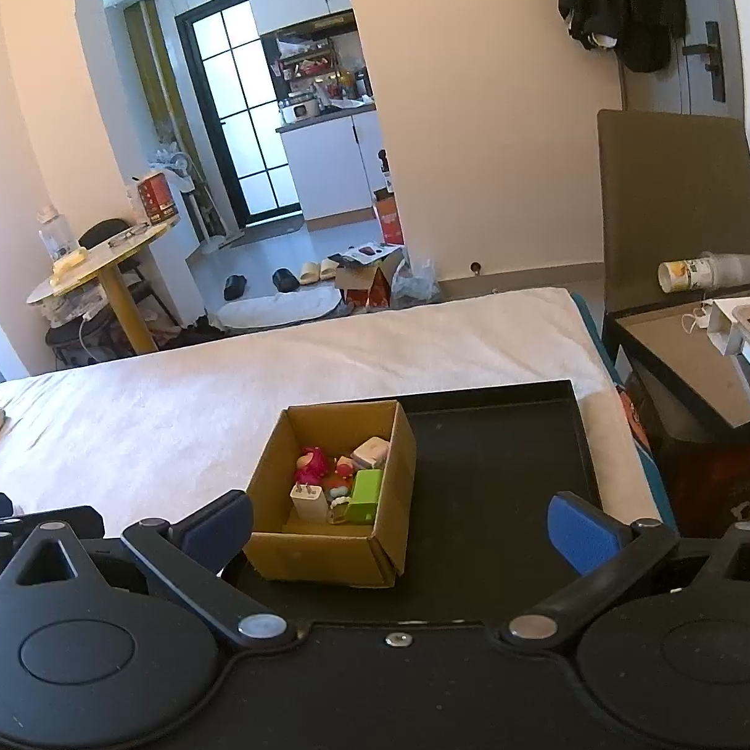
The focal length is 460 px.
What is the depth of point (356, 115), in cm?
245.6
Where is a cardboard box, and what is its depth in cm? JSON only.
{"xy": [288, 548], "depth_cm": 40.2}
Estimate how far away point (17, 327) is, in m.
1.42
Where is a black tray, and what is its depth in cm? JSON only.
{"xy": [494, 451], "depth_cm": 56.5}
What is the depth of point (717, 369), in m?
0.60
